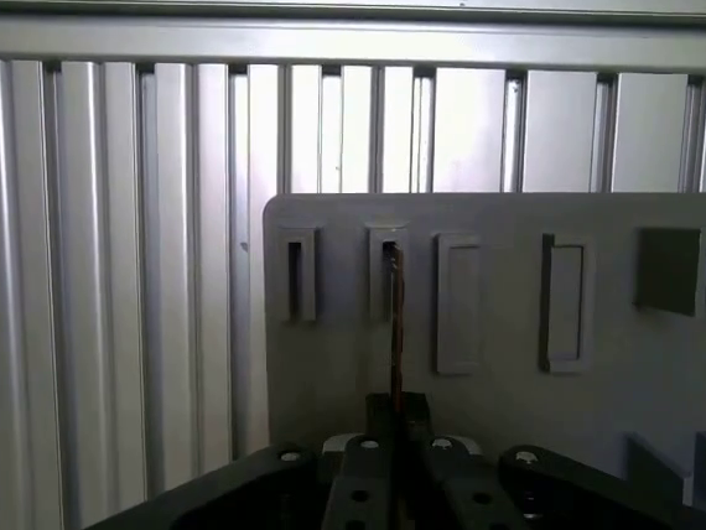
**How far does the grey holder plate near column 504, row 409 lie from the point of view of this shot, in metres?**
0.212 m.

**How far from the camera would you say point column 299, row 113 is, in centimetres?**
21.1 cm.

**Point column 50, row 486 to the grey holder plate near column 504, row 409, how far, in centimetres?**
21.2 cm.

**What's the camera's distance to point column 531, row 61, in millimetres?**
208 mm.

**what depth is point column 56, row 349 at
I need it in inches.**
8.6 in.

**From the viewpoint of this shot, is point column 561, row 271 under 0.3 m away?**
Yes.

